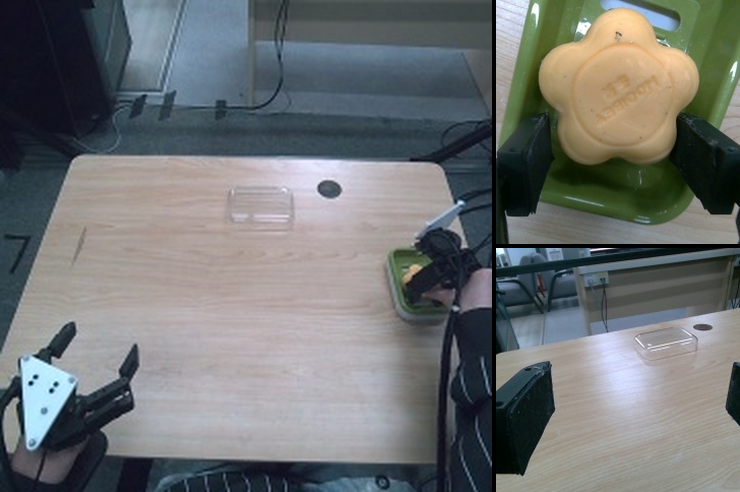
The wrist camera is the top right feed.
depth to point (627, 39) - 7cm
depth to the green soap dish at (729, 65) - 10cm
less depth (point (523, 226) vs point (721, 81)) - Point (721, 81)
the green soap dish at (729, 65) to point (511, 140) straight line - 10cm
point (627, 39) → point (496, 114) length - 9cm
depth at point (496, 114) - 12cm
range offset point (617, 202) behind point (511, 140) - 4cm
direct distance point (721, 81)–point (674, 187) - 5cm
